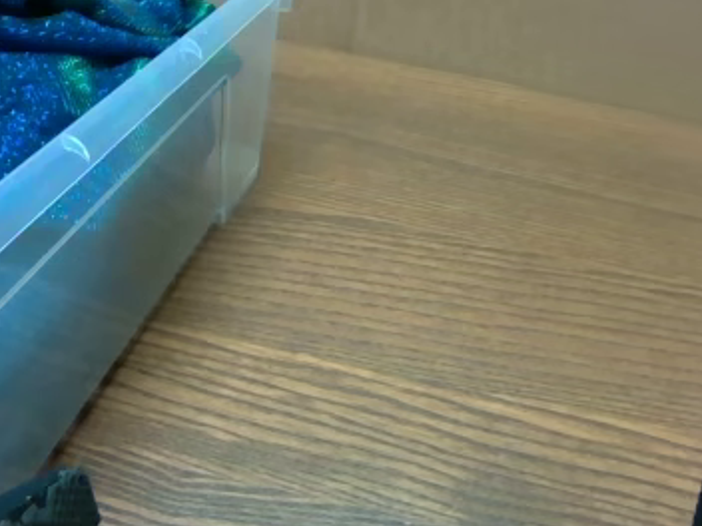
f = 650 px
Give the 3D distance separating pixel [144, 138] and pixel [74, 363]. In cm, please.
8.8

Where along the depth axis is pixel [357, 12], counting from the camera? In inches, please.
23.3

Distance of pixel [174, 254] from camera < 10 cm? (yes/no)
no

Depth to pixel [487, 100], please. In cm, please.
56.7

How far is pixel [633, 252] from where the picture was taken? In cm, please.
41.4

